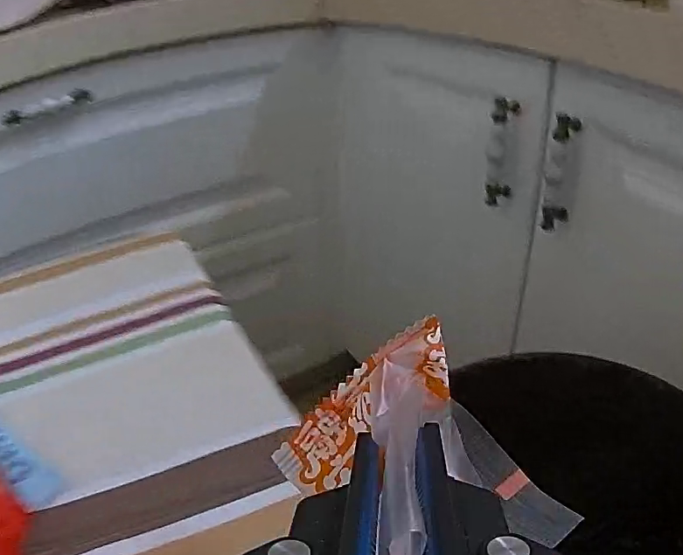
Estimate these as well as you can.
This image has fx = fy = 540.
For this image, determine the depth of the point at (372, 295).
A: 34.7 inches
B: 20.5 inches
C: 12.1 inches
A
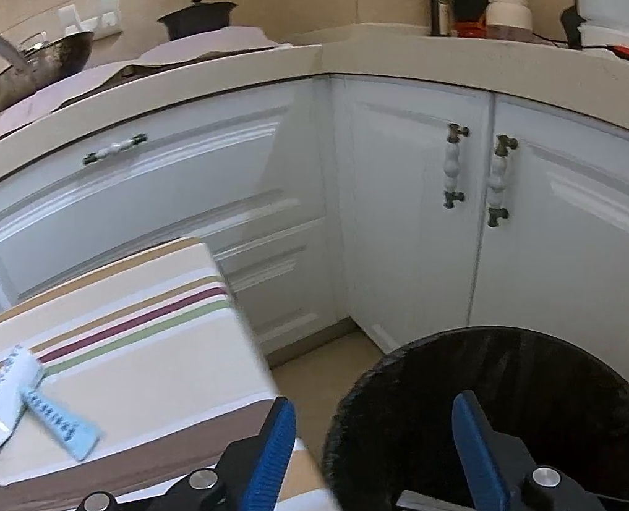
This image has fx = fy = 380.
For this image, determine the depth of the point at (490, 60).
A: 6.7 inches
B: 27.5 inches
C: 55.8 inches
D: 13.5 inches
D
